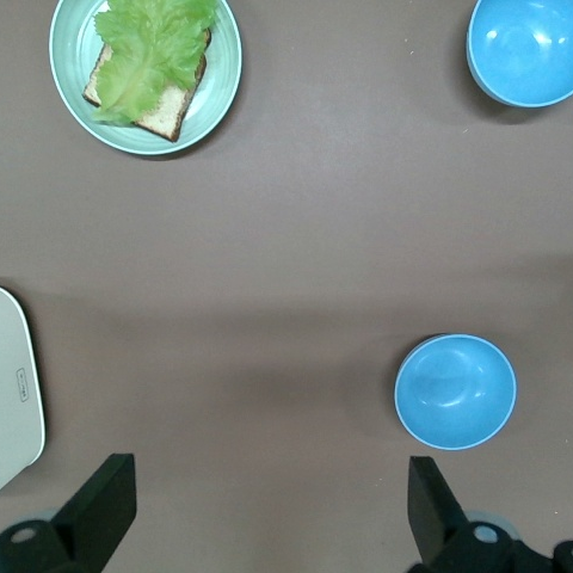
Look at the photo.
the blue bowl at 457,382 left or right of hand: right
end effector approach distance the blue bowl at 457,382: 382 millimeters
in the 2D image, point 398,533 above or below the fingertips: below
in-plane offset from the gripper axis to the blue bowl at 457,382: right by 194 millimeters and down by 80 millimeters
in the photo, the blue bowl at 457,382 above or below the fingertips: above
